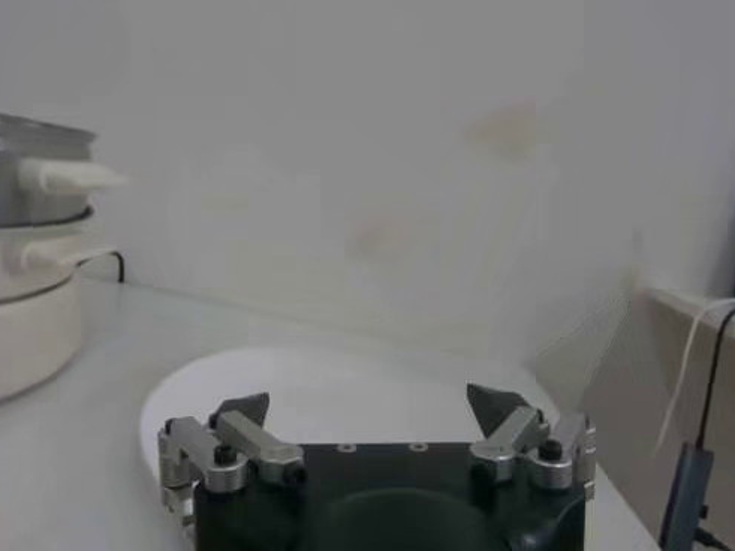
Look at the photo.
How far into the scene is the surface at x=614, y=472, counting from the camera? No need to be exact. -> About 77 centimetres.
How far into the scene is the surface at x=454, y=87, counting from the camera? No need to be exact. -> About 66 centimetres.
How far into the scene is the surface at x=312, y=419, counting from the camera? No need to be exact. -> About 45 centimetres.
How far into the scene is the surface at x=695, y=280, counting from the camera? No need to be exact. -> About 71 centimetres.
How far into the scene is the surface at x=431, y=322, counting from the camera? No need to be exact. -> About 73 centimetres.
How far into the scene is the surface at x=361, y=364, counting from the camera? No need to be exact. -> About 57 centimetres.
